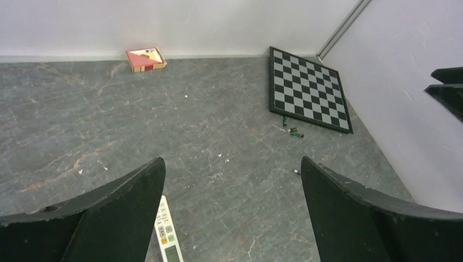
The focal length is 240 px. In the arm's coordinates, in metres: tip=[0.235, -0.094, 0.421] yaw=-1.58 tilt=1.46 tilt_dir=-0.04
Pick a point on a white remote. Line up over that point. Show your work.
White remote: pixel (169, 245)
Spot straight below the gripper: (172, 244)
Gap right in the image ≈ -0.006 m
Gap up in the image ≈ -0.002 m
Image right, in the arm's axes = (cos(yaw), sin(yaw)) = (cos(-1.58), sin(-1.58)) = (-0.009, -1.000)
Image up, in the arm's axes = (-sin(yaw), cos(yaw)) = (1.000, -0.009)
Move = gap right * image right + gap up * image up = -0.006 * (-0.009, -1.000) + (-0.002) * (1.000, -0.009) = (-0.002, 0.006) m
Goal = tip + move = (0.235, -0.094) + (-0.002, 0.006) = (0.233, -0.088) m
Distance to move = sqrt((-0.002)^2 + 0.006^2) = 0.006 m
Lined up before the move (within 0.02 m)? 0.006 < 0.02, so yes
